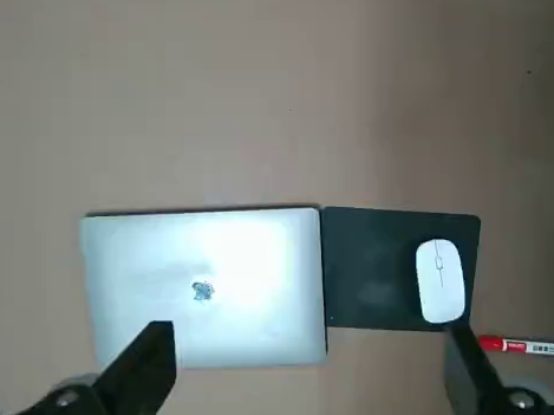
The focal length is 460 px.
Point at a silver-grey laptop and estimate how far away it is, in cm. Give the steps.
Location: (234, 277)
Endpoints: (87, 294), (321, 285)
Span in pixels = √((321 − 87)² + (294 − 285)²) = 234 px
Physical span ≈ 30.4 cm
Distance = focal length × physical span / span in pixels = 460 × 30.4 / 234 = 59.8 cm
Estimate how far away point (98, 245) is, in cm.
58.0
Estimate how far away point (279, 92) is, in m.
0.57
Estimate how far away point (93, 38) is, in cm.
55.2
